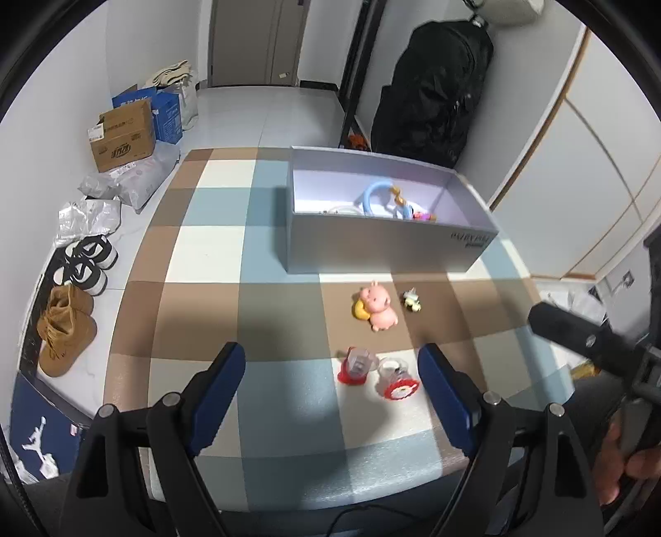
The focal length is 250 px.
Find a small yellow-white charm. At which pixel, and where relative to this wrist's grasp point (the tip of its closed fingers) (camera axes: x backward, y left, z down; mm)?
(412, 300), offset (-66, -66, -19)

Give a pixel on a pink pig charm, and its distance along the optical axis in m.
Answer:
[378,308], 0.175 m

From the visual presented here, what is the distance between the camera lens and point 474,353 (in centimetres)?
18.6

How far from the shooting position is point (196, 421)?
0.06 meters

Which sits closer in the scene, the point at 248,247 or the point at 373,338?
the point at 373,338

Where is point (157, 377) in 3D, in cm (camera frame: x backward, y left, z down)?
(-13.1, 11.4, 6.4)

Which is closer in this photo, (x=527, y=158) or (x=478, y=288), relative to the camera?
(x=478, y=288)

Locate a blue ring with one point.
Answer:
(374, 194)

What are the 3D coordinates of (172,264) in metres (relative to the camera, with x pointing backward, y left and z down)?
(-0.181, 0.130, -0.014)

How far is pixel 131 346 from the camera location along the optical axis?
0.448 feet

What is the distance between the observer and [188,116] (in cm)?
107.3

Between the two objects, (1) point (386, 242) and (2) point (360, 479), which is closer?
(2) point (360, 479)

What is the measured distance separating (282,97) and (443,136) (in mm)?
1752

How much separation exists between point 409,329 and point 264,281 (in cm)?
11.8

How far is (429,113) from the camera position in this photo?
0.41m

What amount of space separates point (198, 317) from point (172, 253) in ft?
0.23

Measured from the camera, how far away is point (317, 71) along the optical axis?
174.9 cm

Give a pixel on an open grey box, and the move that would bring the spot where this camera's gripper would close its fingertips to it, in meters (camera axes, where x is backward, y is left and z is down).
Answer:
[384, 252], offset (-0.062, -0.042, -0.057)

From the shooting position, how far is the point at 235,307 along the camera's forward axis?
0.571 ft

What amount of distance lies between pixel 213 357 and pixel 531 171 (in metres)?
0.60

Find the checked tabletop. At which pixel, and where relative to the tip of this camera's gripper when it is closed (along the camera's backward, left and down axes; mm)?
(207, 248), offset (-67, 104, -63)

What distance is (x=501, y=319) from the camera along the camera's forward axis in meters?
0.21
